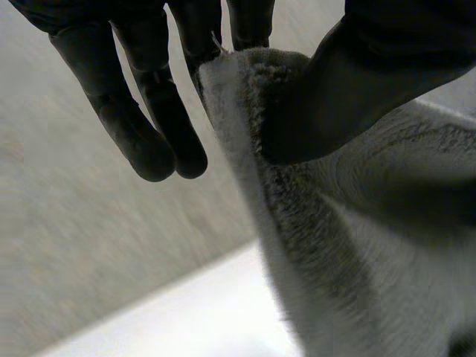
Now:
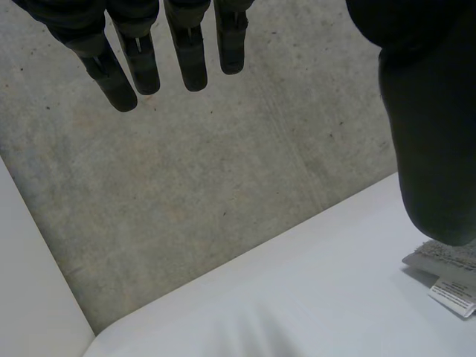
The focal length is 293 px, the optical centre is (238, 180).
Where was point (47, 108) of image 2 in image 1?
out of view
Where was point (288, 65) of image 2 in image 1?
hidden
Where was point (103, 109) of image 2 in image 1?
out of view
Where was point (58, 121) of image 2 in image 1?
out of view
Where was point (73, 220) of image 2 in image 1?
out of view
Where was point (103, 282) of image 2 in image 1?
out of view
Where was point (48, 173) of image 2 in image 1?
out of view
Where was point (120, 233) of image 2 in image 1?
out of view
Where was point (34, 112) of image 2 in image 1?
out of view
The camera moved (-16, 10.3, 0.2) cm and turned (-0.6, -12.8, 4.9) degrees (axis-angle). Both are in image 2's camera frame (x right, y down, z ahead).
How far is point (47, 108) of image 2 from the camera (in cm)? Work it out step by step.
In image 1: out of view, so can't triangulate
Depth ~ 62.4 cm
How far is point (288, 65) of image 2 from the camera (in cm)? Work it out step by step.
In image 1: hidden, so can't triangulate
Depth ~ 67.7 cm
